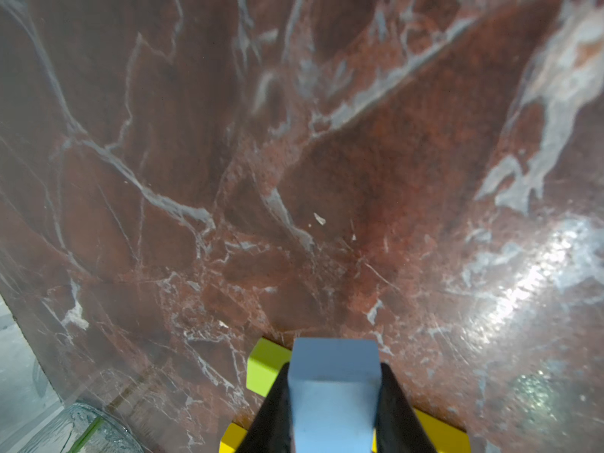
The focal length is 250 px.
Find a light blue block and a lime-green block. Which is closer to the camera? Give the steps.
Light blue block: pixel (335, 372), depth ≈ 7.6 cm
Lime-green block: pixel (270, 356), depth ≈ 14.4 cm
Compare the depths: 7.6 < 14.4
Closer to the camera: light blue block
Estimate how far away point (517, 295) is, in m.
0.095
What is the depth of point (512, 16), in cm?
6.4
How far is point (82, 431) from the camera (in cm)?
30.6
